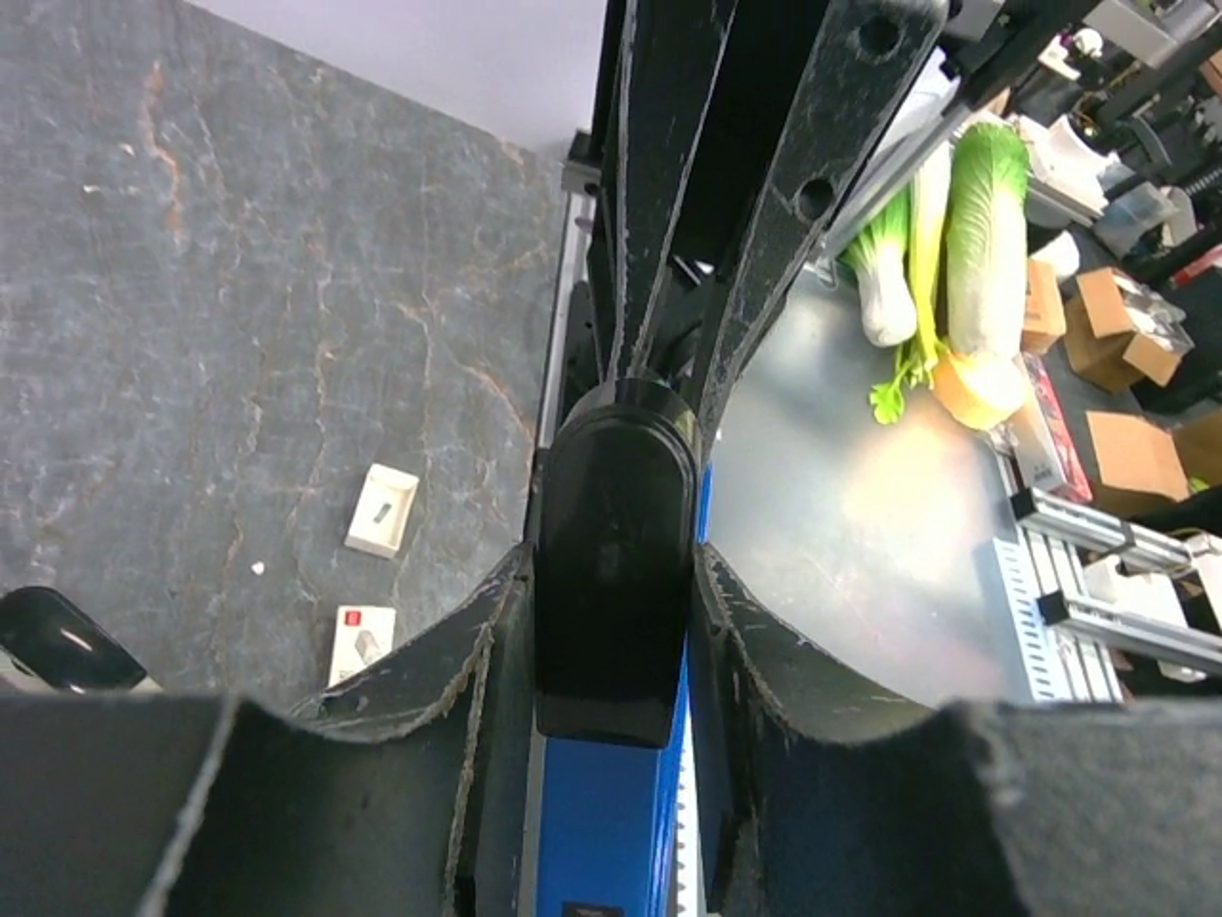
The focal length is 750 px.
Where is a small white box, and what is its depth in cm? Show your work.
Position in the image: (384, 507)
Edges: (369, 553), (395, 471)
Span in pixels = sqrt((395 - 369)**2 + (553 - 471)**2) = 86 px
Physical span ~ 5.4 cm
Distance from the camera = focal length * physical span / span in pixels = 750 * 5.4 / 86 = 47.1 cm
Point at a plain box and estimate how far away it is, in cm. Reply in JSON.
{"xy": [1045, 310], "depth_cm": 84.1}
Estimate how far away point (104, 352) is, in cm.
44.0
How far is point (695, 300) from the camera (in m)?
0.18
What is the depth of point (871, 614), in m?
0.61
